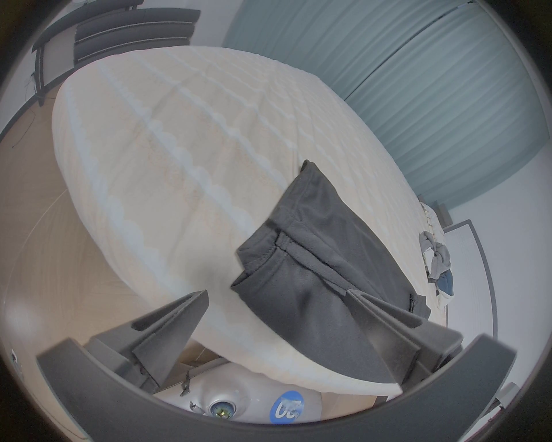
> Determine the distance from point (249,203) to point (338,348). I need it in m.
0.182 m
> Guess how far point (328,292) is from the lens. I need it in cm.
14.2 cm
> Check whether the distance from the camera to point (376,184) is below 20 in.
Yes
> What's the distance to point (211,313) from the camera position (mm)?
96 mm
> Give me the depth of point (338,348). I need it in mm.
123 mm
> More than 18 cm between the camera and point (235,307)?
No
